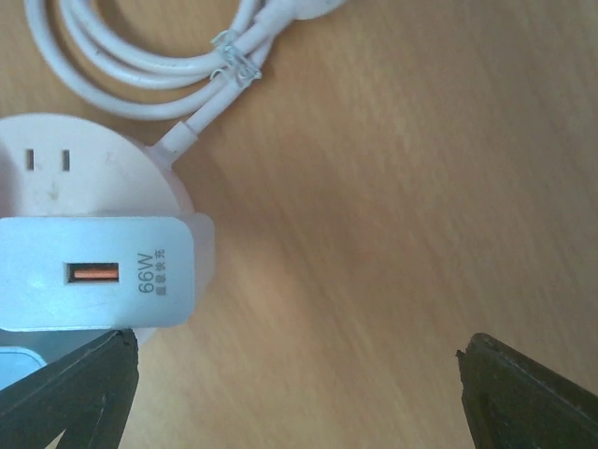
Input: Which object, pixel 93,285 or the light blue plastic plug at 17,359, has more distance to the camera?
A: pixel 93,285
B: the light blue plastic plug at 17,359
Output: B
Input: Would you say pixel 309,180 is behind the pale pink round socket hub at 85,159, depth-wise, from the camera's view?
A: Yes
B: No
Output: A
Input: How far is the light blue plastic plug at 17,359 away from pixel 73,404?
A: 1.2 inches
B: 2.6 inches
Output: B
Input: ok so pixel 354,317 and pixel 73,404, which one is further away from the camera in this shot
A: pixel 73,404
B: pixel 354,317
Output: B
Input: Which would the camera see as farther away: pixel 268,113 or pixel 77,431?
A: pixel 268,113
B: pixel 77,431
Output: A
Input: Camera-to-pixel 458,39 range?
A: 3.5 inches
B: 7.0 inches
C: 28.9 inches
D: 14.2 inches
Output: B
